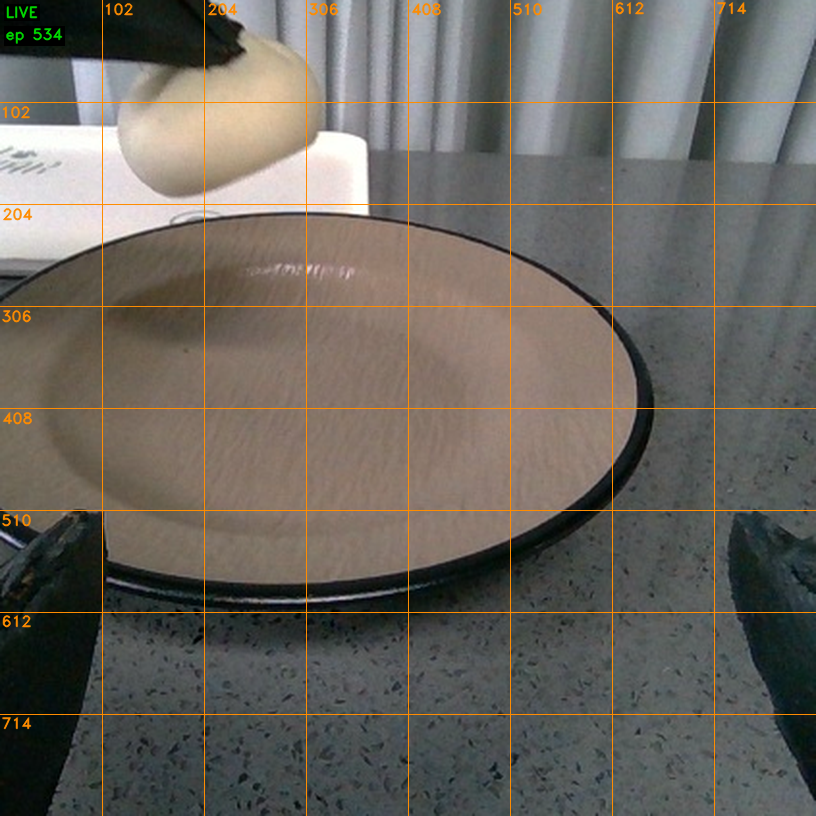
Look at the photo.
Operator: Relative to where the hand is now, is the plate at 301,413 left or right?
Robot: Left, no doubt.
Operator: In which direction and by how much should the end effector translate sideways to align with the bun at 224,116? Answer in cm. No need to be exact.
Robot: About 4 centimeters to the left.
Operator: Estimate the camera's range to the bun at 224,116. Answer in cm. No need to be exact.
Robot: Looks like 23 centimeters.
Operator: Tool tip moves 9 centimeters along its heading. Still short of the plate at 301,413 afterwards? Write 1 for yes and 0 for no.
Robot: 1
